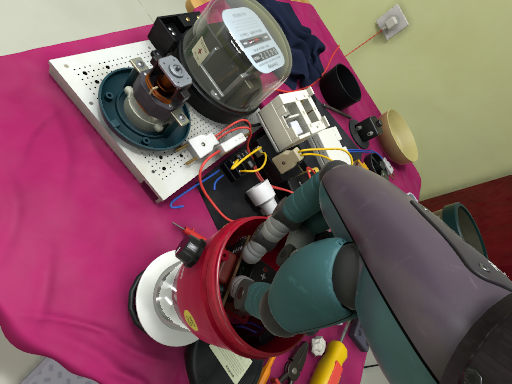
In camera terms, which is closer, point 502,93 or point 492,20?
point 492,20

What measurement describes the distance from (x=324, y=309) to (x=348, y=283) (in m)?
0.014

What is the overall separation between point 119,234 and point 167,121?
0.133m

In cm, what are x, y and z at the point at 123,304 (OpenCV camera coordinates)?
(-12.5, 10.6, 27.3)

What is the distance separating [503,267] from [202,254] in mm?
917

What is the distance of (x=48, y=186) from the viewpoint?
0.265 metres

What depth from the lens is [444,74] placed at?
106.0 centimetres

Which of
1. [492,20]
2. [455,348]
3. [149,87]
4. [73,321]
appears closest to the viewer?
[455,348]

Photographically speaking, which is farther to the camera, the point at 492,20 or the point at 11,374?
the point at 492,20

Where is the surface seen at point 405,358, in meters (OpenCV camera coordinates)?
(0.035, 0.039, 0.068)

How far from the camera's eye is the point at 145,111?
11.95 inches

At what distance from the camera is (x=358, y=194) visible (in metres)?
0.108

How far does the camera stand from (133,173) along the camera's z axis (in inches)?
12.55

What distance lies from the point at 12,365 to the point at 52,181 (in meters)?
0.408

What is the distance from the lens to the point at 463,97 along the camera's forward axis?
3.486ft

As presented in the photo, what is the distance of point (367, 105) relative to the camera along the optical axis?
820 mm

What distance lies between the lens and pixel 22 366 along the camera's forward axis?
475mm

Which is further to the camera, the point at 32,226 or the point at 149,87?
the point at 149,87

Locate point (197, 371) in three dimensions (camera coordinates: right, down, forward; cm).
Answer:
(-5.7, 17.4, 28.0)

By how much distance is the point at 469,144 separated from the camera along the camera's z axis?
112.3 cm

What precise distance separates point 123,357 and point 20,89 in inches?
10.61

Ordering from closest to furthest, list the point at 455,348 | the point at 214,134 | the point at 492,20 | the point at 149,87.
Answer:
1. the point at 455,348
2. the point at 149,87
3. the point at 214,134
4. the point at 492,20

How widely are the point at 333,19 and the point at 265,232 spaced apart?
4.118 feet
